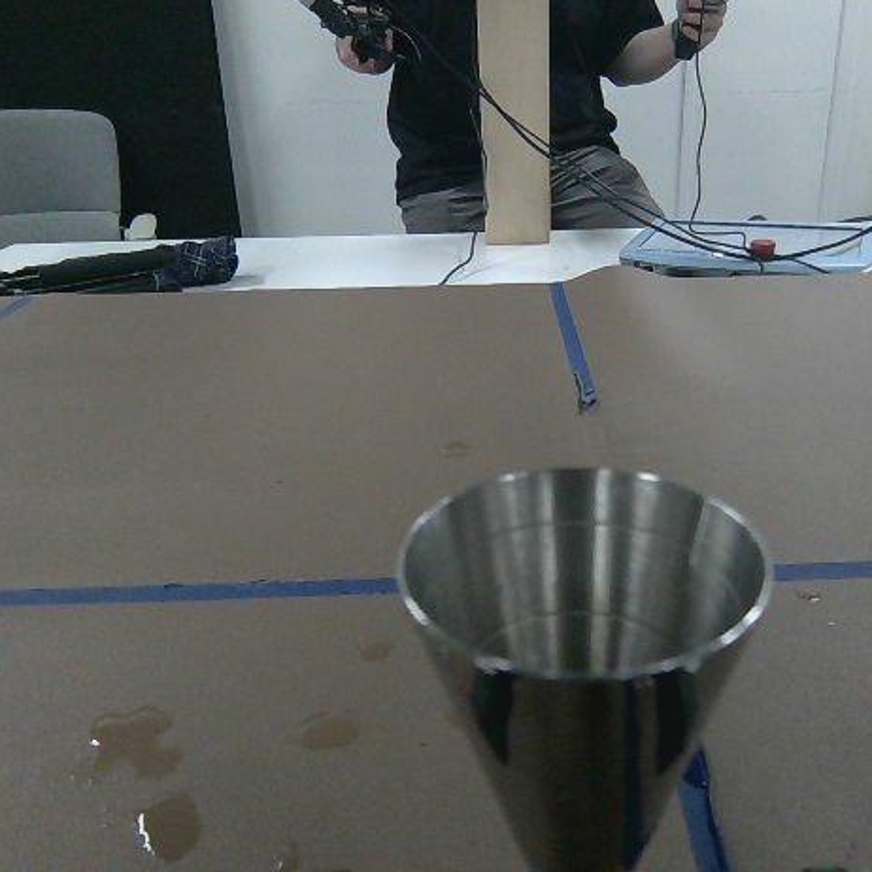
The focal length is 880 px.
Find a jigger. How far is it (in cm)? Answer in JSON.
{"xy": [584, 603], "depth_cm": 14.2}
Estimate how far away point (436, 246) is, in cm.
128.5
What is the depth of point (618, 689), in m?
0.106
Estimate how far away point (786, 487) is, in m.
0.374
